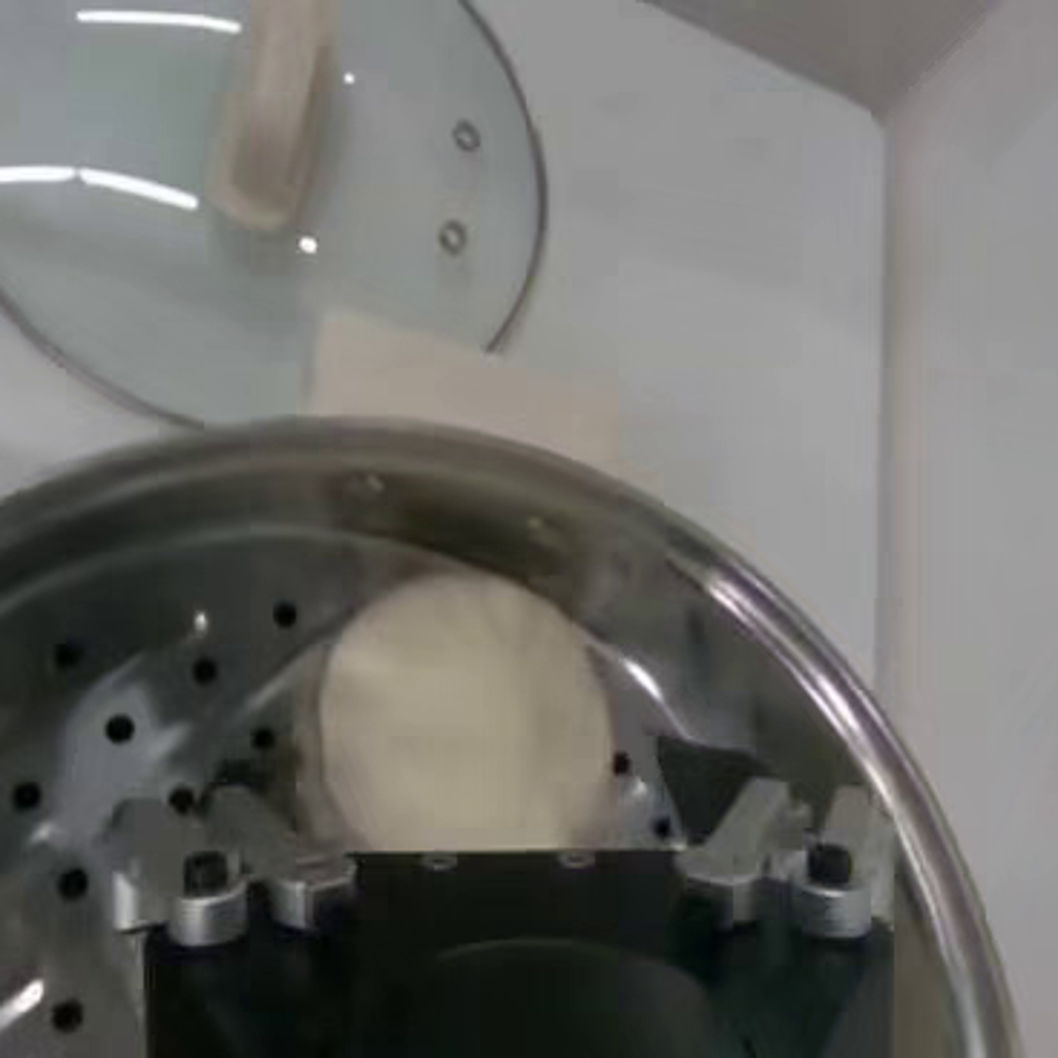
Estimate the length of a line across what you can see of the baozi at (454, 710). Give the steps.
Real size ≈ 8.0 cm
Edge pixels: (314, 710), (608, 710)
Size in the image = 608 - 314 = 294 px
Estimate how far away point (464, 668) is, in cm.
22.7
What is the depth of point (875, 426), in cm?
53.3
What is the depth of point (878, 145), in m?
0.587
